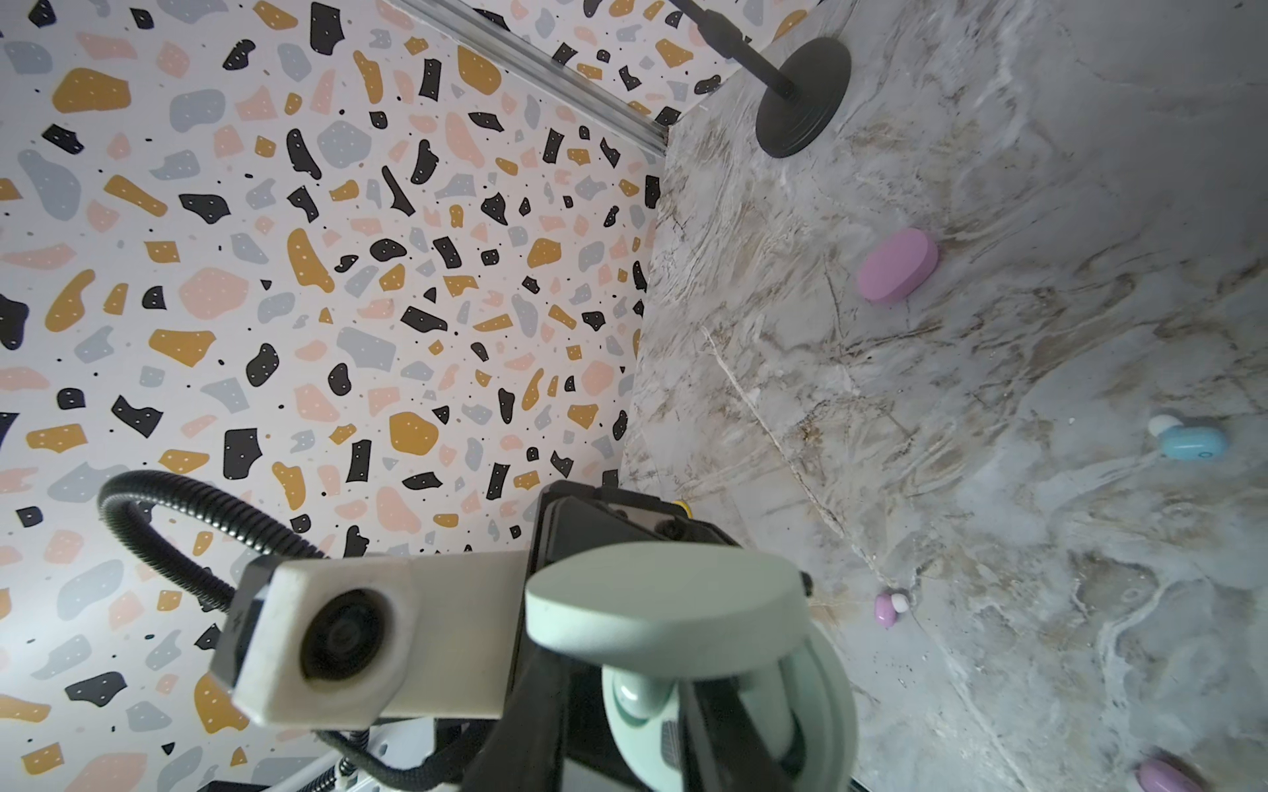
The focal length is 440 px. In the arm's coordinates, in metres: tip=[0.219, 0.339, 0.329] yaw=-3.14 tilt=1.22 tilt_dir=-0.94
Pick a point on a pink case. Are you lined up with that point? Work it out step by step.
Pink case: pixel (900, 262)
Going straight down, the gripper lands at: (1108, 620)
Error right in the picture ≈ -0.040 m
Error up in the picture ≈ 0.240 m
Picture right, in the arm's axes = (cos(yaw), sin(yaw)) = (cos(-3.14), sin(-3.14)) = (-1.000, -0.002)
Picture up, in the arm's axes = (-sin(yaw), cos(yaw)) = (0.002, -1.000)
Move = error right × picture right + error up × picture up = -0.040 × (-1.000, -0.002) + 0.240 × (0.002, -1.000) = (0.040, -0.240) m
Goal = tip + move = (0.219, 0.339) + (0.040, -0.240) = (0.259, 0.099) m
Distance to move = √(0.040² + (-0.240)²) = 0.243 m
Lined up (within 0.02 m)? 0.243 ≥ 0.02, so no
